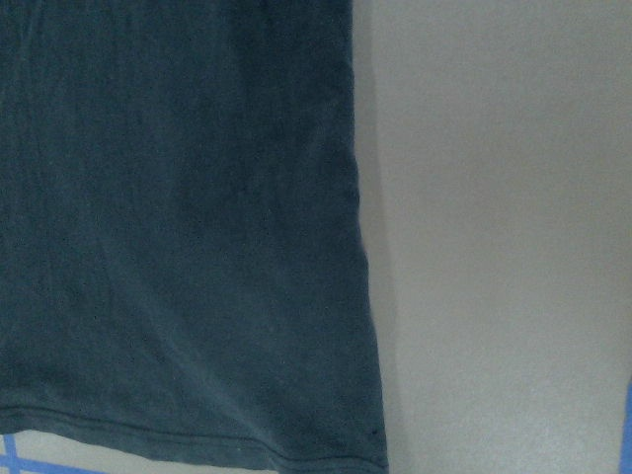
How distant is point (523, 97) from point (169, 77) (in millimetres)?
178

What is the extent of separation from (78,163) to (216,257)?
0.10m

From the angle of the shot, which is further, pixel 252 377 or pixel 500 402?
pixel 252 377

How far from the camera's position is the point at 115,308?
0.27 metres

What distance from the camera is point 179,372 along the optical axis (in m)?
0.27

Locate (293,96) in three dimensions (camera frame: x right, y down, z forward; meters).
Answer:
(-0.012, -0.070, 0.229)

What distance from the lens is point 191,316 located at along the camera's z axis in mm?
260

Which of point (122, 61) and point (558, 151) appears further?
point (122, 61)

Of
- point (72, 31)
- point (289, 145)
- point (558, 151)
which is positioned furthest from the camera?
point (72, 31)

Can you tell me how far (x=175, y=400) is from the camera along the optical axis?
0.28 m

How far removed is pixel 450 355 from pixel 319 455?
0.09 m

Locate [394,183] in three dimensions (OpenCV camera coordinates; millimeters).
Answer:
(38, -26, 227)

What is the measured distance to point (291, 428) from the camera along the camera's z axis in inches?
10.13

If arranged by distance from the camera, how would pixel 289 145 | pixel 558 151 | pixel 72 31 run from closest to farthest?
pixel 558 151 < pixel 289 145 < pixel 72 31

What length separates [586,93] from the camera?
0.20 metres

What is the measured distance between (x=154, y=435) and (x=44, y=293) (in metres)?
0.11

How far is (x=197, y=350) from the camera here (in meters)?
0.26

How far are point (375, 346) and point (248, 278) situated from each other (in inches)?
3.04

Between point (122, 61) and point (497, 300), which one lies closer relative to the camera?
point (497, 300)

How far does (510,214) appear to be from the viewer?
21.6 cm

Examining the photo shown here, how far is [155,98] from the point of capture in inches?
9.75

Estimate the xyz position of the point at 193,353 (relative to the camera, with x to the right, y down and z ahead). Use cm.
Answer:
(-7.1, 6.7, 26.2)

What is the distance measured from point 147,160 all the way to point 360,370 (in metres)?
0.17
